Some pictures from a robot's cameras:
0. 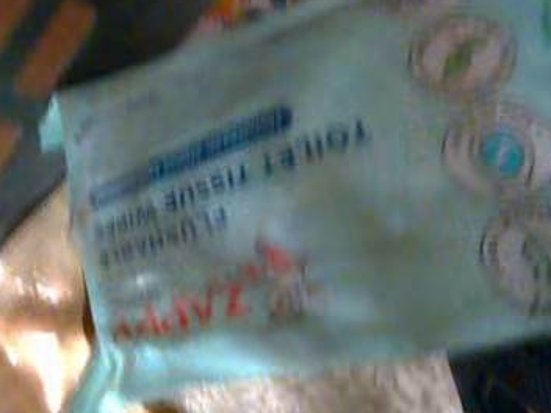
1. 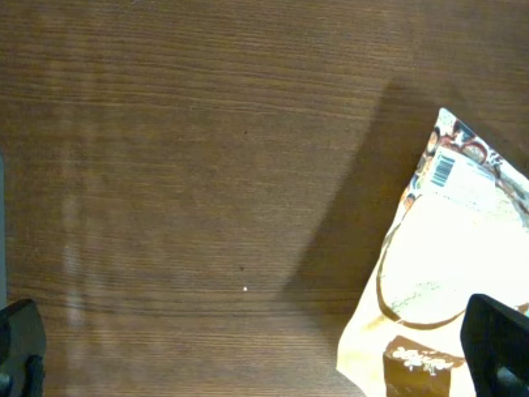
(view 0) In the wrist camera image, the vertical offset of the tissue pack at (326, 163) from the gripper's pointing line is 35 mm up.
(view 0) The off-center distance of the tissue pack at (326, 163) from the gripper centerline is 21 mm right.
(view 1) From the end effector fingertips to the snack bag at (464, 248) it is 273 mm.
